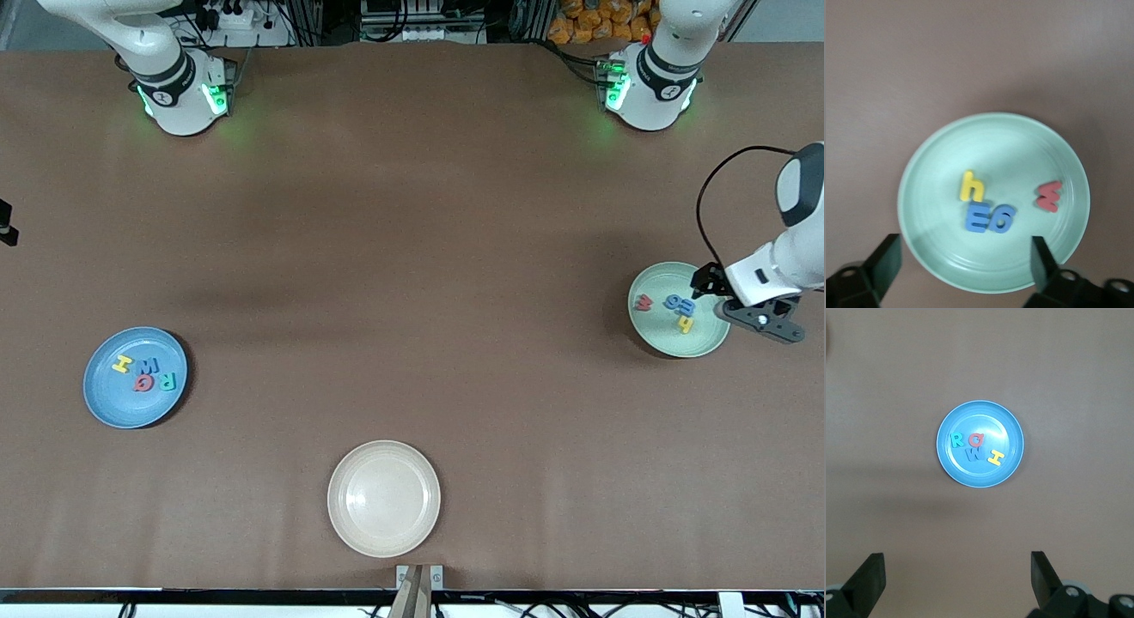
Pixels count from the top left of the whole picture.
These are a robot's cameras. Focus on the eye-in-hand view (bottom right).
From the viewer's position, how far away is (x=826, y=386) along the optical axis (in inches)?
22.54

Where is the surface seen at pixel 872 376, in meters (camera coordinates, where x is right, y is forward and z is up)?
(-0.251, 0.571, 0.204)

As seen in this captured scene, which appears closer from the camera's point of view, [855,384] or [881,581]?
[881,581]

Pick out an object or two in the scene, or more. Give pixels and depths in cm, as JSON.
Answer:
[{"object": "blue plate", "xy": [1009, 464], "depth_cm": 57.7}]

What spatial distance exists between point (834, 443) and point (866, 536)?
241mm

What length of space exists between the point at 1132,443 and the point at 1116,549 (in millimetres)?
261

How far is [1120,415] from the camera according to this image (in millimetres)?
580

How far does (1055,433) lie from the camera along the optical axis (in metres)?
0.584

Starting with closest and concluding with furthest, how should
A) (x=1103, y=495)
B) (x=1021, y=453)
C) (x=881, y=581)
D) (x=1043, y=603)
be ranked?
(x=1043, y=603) → (x=881, y=581) → (x=1021, y=453) → (x=1103, y=495)

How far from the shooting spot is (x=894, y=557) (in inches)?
24.03

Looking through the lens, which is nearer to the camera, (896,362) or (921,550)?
(896,362)

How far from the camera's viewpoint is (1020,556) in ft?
2.002

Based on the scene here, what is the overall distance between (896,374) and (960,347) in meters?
0.163

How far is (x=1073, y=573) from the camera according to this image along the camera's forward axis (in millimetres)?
614

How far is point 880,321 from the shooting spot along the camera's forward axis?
22.05 inches

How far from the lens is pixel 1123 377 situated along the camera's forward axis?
0.573 meters

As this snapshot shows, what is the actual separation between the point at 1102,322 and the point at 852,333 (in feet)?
1.875

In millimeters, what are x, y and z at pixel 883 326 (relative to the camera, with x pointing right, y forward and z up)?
(-223, 561, 316)
